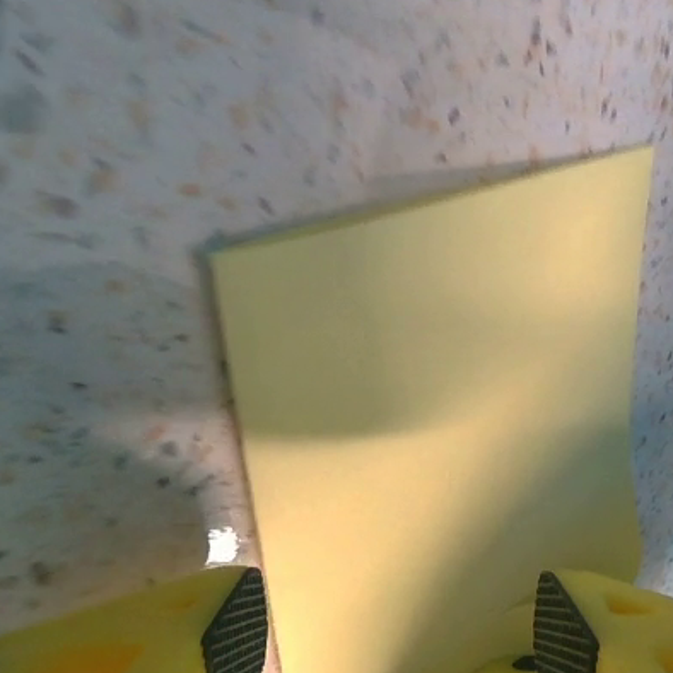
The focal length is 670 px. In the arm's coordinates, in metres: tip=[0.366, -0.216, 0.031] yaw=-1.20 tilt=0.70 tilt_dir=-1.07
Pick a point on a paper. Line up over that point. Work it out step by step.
Paper: pixel (431, 356)
Where the gripper would land: (317, 528)
Offset right in the picture ≈ 0.023 m
Offset up in the picture ≈ 0.024 m
Picture right, in the arm's axes = (cos(yaw), sin(yaw)) = (cos(-1.20), sin(-1.20)) = (0.362, -0.932)
Picture up, in the arm's axes = (-sin(yaw), cos(yaw)) = (0.932, 0.362)
Move = offset right * picture right + offset up * picture up = 0.023 * (0.362, -0.932) + 0.024 * (0.932, 0.362) = (0.031, -0.013) m
Goal = tip + move = (0.366, -0.216) + (0.031, -0.013) = (0.397, -0.229) m
Length of the move = sqrt(0.031^2 + (-0.013)^2) = 0.034 m
Lined up to begin with (within 0.02 m)? 0.034 >= 0.02, so no
